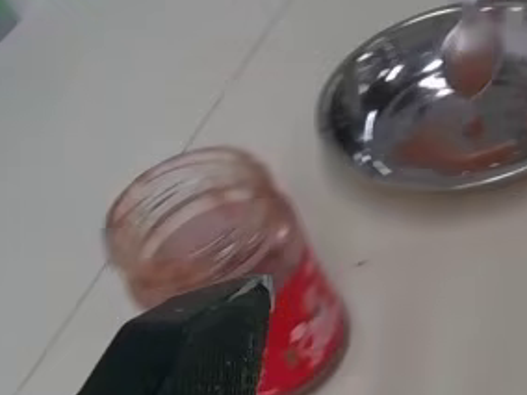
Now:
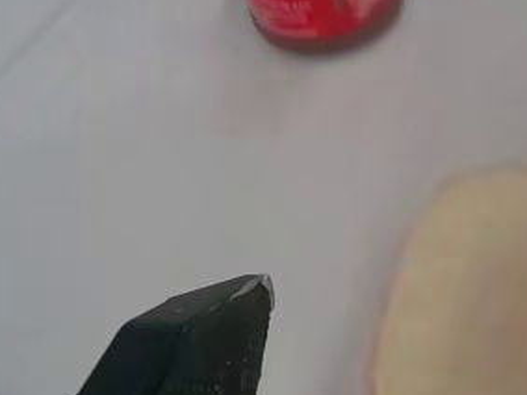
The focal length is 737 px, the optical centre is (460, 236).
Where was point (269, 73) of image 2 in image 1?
out of view
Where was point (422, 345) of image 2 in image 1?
out of view
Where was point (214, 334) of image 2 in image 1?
on the gripper
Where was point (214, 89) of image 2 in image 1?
out of view
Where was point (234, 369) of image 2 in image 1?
on the gripper
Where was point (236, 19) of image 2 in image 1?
hidden
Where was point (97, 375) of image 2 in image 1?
on the gripper
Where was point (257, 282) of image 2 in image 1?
on the gripper
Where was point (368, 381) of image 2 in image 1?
out of view
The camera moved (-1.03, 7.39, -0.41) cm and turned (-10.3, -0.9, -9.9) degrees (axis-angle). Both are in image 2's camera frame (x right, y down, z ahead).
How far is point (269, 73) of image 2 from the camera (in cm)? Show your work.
Match in image 1: out of view, so can't triangulate
Estimated depth ≈ 26.7 cm
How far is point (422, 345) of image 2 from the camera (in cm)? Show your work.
Match in image 1: out of view, so can't triangulate
Estimated depth ≈ 18.7 cm
